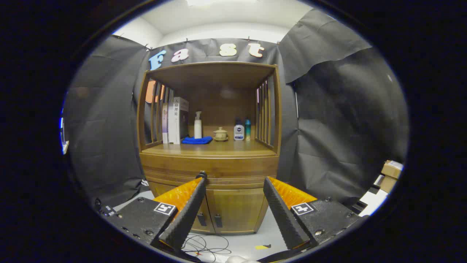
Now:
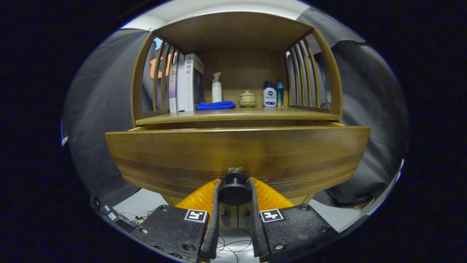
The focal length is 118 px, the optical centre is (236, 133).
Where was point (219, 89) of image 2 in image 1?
[199, 126]
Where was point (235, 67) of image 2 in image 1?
[213, 106]
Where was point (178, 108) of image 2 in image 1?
[169, 141]
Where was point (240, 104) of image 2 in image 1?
[215, 139]
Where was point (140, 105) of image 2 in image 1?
[143, 137]
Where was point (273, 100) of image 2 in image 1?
[241, 135]
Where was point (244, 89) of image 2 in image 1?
[219, 126]
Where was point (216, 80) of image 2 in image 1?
[197, 118]
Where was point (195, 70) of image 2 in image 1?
[181, 111]
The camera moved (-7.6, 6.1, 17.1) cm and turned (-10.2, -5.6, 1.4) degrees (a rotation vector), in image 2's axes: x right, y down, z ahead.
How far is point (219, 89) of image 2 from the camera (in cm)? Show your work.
In image 1: (199, 126)
Lens distortion: too large to triangulate
Depth by eye ≈ 48.8 cm
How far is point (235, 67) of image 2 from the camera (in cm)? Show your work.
In image 1: (213, 106)
Lens distortion: too large to triangulate
Depth by eye ≈ 48.8 cm
